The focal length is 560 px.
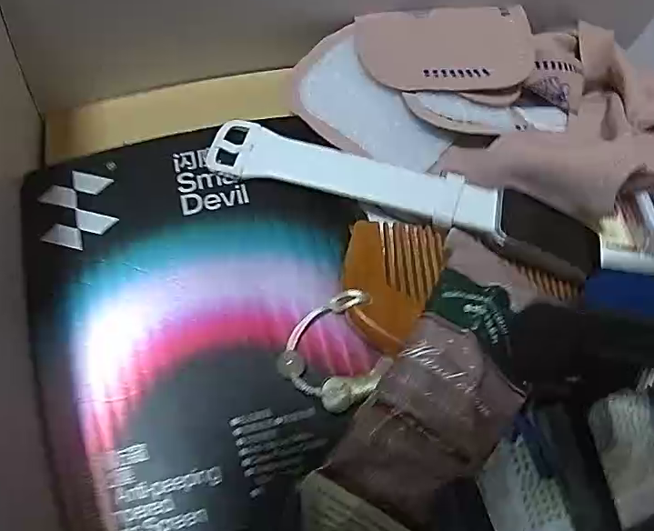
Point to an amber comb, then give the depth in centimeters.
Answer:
(395, 275), 16.2 centimeters

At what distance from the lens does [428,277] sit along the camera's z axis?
0.16m

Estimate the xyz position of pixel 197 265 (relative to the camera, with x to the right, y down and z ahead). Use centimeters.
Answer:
(-3.7, -0.1, 15.8)

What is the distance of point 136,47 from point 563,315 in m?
0.17

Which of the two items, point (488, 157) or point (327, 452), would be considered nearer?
point (327, 452)

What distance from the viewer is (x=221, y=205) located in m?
0.17

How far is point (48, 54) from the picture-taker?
0.557 feet

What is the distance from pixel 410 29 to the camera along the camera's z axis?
19.8 cm

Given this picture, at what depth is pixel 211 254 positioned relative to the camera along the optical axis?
16.0cm

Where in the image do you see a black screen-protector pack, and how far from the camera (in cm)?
(186, 339), 14.9 cm

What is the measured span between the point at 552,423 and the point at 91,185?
158 millimetres

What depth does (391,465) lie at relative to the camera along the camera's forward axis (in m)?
0.12

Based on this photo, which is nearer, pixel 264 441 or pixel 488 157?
pixel 264 441

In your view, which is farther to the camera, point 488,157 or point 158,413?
point 488,157

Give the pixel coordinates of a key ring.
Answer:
(322, 348)

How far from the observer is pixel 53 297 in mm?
148

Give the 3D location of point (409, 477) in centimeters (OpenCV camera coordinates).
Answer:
(1.9, 4.8, 12.1)

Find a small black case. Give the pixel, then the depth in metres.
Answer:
(631, 485), 0.151 metres

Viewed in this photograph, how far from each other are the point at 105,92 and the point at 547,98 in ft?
0.56

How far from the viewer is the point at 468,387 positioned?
12.5cm

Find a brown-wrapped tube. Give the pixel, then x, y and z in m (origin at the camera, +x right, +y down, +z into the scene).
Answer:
(422,412), at (0.022, 0.033, 0.125)

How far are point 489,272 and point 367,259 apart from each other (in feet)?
0.12
